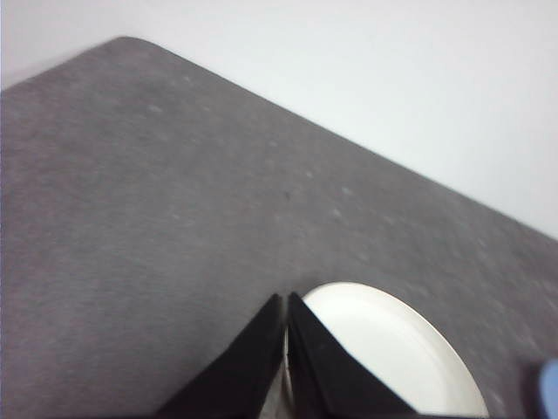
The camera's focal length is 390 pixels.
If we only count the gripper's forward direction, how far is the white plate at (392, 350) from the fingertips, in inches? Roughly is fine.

9 in.

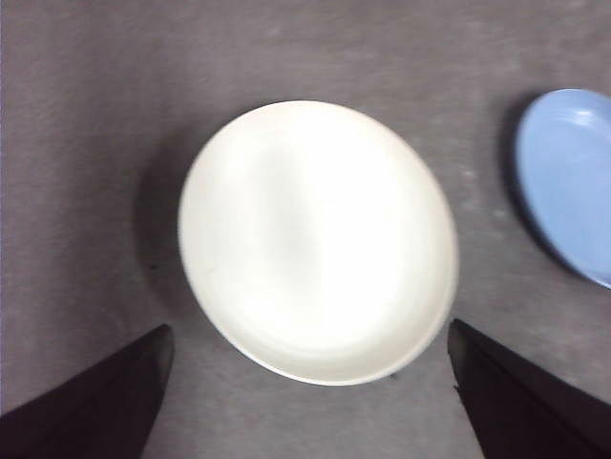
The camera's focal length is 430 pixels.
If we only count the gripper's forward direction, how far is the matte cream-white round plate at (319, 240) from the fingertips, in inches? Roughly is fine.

8 in.

